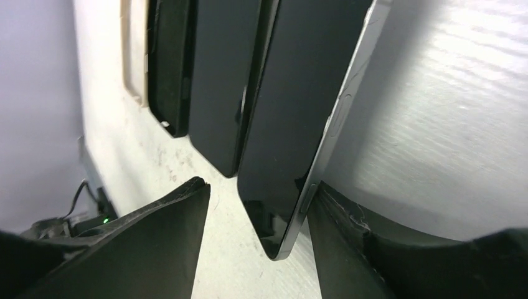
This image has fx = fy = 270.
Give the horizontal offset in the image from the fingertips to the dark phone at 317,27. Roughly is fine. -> 3 cm to the right
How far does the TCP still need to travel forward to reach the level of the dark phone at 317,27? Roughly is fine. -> 3 cm
